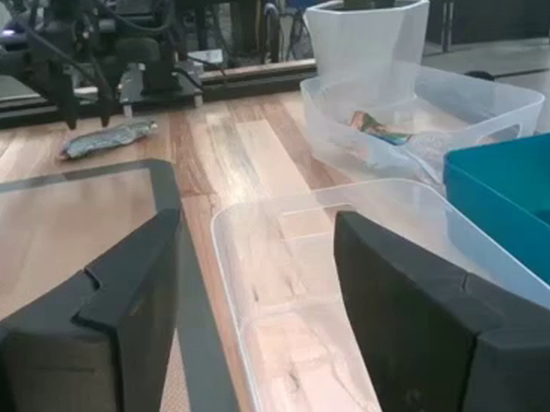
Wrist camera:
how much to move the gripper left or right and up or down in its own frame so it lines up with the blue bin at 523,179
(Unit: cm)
The alignment correction needed for the blue bin at 523,179 in the end effector's frame is 24.0 cm right and 11.1 cm down.

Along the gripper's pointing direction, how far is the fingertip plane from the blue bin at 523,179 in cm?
Around 26.5 cm forward.

